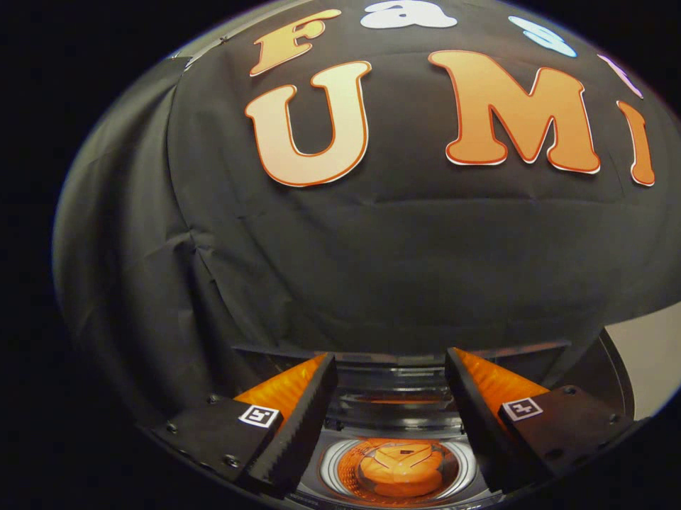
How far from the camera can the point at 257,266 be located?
740 mm

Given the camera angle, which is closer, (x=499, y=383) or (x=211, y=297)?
(x=499, y=383)

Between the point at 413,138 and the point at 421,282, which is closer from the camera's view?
the point at 413,138

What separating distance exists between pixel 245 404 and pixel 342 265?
1.815ft

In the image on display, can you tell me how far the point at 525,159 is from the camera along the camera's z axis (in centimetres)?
32.0

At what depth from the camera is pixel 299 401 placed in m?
0.09

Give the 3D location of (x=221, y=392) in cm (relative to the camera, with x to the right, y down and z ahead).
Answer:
(-47.6, 55.2, 62.0)

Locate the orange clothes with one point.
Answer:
(402,467)

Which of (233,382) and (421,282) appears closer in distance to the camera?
(421,282)

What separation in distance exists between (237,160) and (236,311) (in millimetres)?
558

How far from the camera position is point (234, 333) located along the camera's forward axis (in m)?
0.76

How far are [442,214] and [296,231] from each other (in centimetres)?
37.5

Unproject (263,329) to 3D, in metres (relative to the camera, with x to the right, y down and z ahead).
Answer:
(-0.310, 0.318, 0.828)

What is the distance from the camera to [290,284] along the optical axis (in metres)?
0.74

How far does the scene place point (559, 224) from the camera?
349mm

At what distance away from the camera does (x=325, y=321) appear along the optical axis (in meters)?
0.78

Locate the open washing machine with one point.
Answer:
(396, 425)

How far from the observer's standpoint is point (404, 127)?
1.254 feet

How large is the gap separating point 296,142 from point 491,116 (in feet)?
1.38
